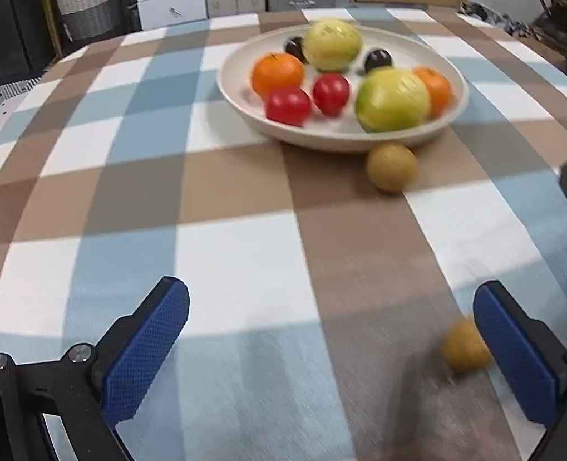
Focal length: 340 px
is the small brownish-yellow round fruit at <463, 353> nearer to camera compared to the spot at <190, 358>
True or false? True.
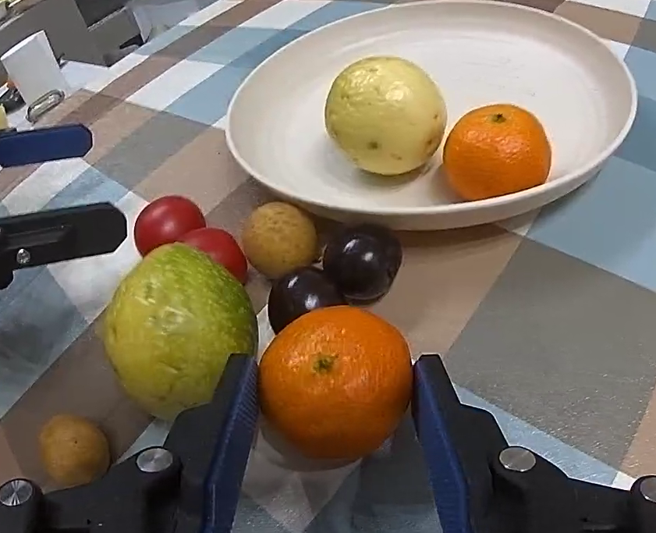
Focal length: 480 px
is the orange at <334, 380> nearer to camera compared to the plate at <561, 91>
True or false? True.
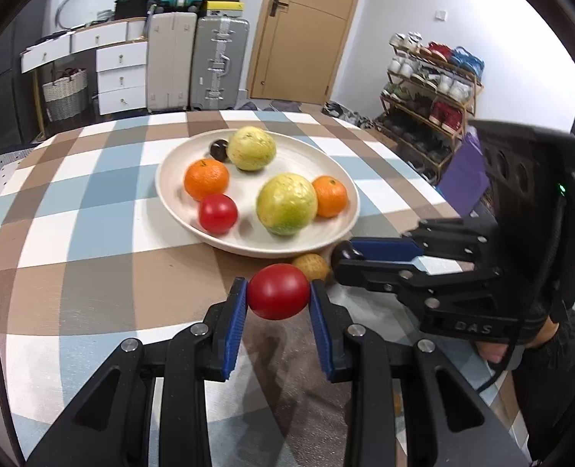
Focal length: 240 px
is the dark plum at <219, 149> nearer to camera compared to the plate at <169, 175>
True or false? False.
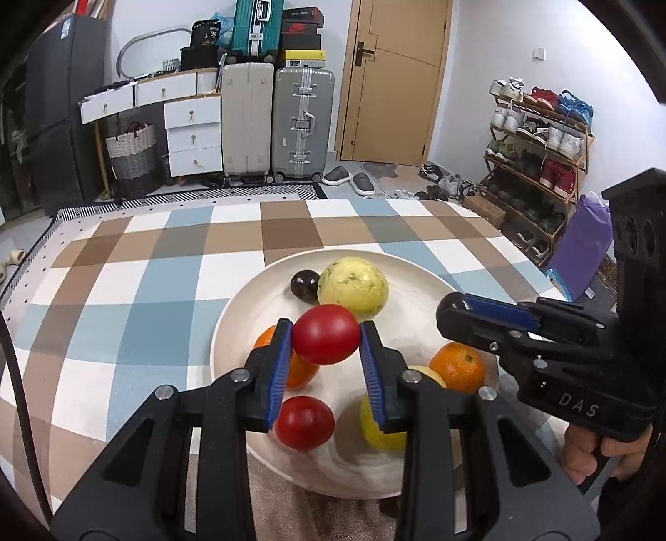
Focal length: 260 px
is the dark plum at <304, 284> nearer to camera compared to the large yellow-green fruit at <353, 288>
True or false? False.
